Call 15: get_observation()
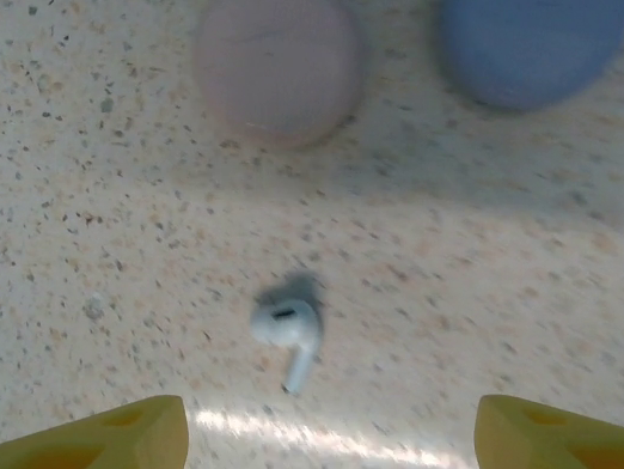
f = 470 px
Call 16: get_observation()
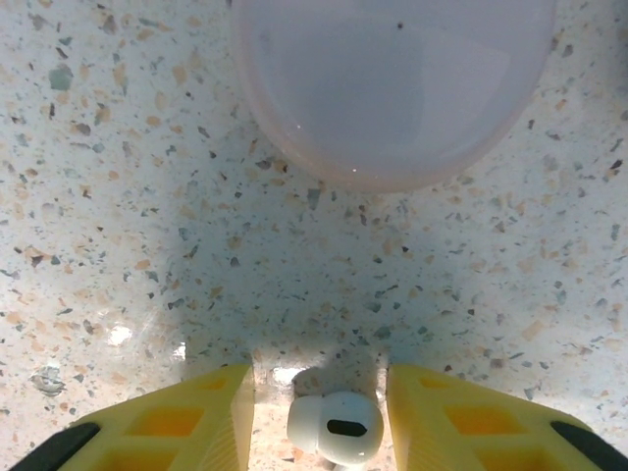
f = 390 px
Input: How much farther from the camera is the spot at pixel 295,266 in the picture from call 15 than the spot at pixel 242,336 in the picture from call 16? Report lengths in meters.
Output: 0.066 m.
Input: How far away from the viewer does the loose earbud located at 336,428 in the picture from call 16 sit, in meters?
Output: 0.083 m.
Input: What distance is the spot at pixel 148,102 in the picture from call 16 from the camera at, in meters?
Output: 0.075 m.
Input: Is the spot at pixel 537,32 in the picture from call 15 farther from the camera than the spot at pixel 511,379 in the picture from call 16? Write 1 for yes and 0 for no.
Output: 1
